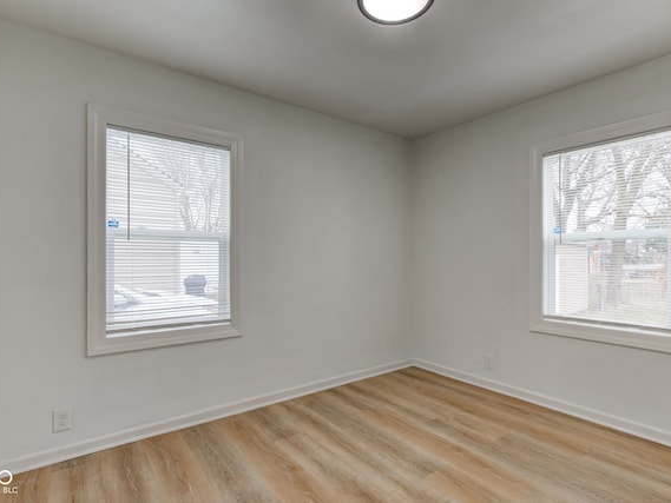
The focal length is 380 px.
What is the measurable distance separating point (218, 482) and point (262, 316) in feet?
4.38

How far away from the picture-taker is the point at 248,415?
304 cm

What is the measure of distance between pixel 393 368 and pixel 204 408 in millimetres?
2066

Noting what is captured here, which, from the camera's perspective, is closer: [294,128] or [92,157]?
[92,157]

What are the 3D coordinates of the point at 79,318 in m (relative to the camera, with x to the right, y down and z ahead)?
(-1.62, 0.43, 2.45)

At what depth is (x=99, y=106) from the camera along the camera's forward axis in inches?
98.8

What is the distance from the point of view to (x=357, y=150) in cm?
396

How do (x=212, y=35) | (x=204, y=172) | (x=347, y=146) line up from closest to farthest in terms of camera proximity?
(x=212, y=35), (x=204, y=172), (x=347, y=146)

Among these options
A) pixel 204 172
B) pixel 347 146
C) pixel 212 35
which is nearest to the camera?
pixel 212 35

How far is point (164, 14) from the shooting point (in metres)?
2.18

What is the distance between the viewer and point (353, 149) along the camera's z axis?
12.9 ft

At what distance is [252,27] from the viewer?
7.49 ft

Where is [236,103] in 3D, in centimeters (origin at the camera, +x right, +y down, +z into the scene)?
(-80, -120, 311)

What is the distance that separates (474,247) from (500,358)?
1070 mm

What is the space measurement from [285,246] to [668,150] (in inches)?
115

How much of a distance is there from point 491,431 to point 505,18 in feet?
8.83

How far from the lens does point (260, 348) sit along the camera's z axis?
3248mm

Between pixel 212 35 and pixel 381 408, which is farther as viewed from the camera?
pixel 381 408

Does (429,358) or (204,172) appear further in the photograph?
(429,358)

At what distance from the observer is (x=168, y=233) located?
110 inches

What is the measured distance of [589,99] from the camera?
2939 mm

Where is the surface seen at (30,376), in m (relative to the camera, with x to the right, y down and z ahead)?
(-1.82, 0.74, 2.31)

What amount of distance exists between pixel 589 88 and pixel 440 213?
5.49 ft
